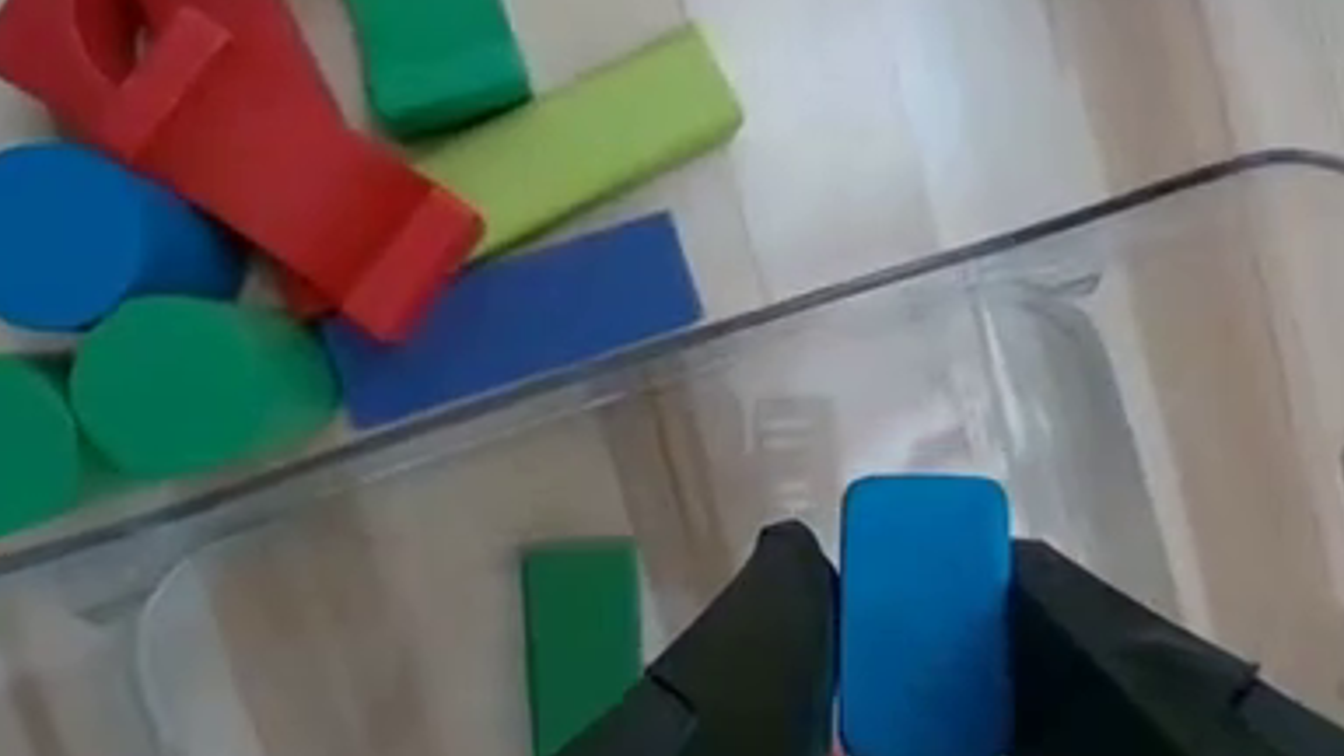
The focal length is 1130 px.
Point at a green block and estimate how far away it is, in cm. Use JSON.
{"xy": [586, 642], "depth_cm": 24.7}
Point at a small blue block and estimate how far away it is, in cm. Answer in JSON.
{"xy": [922, 614], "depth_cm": 9.8}
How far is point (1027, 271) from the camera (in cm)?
27.0
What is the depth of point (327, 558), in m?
0.243
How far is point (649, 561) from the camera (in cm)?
25.7
